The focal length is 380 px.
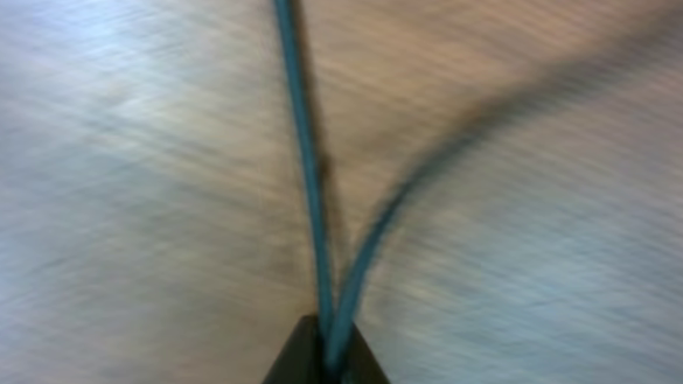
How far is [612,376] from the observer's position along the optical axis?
108 millimetres

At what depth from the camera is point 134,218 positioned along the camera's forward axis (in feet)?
0.303

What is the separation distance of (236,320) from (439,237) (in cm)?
5.7

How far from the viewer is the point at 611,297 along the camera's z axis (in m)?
0.105

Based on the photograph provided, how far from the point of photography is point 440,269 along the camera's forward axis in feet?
0.328

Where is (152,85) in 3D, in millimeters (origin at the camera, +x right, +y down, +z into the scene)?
(-45, -25, 89)

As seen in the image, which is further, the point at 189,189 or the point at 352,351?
the point at 189,189

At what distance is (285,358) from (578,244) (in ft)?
0.270

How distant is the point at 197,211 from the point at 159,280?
0.021 metres

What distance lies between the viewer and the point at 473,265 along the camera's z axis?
10.1cm

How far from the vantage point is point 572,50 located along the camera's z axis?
3.74 inches

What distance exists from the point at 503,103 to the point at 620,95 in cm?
3.0

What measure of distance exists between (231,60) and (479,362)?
102mm

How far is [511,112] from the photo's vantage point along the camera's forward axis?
0.096 meters

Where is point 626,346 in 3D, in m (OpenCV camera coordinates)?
(0.079, 0.043, 0.107)

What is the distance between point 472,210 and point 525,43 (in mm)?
43

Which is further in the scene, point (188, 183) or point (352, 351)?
point (188, 183)

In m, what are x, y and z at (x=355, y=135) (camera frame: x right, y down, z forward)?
(0.003, -0.014, 0.094)

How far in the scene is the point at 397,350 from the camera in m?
0.102

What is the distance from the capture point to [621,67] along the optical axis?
9.6 cm
